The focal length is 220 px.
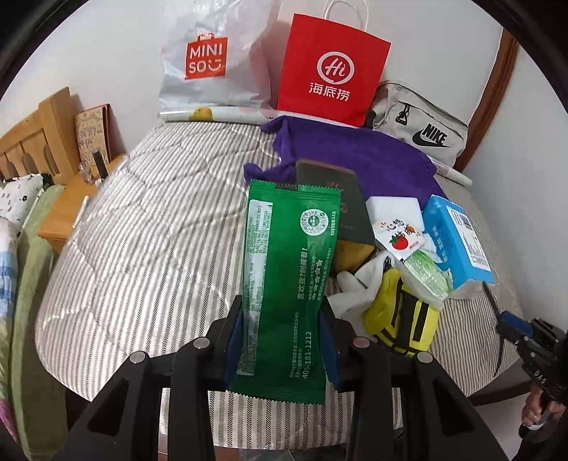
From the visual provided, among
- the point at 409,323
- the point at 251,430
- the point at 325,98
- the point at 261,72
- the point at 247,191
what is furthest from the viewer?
the point at 325,98

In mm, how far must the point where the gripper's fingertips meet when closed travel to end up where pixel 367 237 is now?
106

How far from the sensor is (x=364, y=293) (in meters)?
0.170

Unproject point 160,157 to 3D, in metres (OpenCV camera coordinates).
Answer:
(-0.204, -0.150, 0.308)

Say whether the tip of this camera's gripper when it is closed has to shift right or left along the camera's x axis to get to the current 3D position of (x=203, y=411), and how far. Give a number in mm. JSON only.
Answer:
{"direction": "left", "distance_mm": 22}

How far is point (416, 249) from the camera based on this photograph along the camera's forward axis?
22.0 cm

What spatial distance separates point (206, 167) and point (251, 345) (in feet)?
0.937

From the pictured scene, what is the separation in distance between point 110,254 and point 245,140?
30.0 centimetres

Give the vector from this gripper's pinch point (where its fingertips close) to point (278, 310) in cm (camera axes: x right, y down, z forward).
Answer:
(-0.1, -0.3, -2.6)

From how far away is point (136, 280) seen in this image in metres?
0.189

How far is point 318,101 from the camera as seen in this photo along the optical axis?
16.85 inches

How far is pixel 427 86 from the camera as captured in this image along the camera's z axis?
1.354ft

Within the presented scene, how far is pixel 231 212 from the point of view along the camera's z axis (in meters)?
0.261

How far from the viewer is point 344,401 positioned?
6.14 inches

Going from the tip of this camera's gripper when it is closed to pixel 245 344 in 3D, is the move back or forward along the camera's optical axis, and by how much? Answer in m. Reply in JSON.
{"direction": "back", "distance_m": 0.025}

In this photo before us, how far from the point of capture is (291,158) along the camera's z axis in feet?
0.913

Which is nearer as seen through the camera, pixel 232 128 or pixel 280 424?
pixel 280 424

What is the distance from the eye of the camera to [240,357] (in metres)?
0.105

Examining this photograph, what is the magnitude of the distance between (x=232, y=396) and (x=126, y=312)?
12.8 cm

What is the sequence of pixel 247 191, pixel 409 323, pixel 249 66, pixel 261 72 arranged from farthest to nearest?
pixel 261 72, pixel 249 66, pixel 247 191, pixel 409 323

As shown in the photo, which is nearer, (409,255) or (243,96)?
(409,255)

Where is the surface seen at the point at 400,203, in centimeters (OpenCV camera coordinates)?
(16.4, -5.9, 26.0)

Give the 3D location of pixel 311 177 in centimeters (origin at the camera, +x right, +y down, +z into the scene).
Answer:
(3.4, -7.5, 22.6)

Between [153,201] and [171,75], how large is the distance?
30.7cm

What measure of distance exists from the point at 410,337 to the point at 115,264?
32.8 cm

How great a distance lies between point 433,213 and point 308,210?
0.291m

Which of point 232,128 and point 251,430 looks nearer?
point 251,430
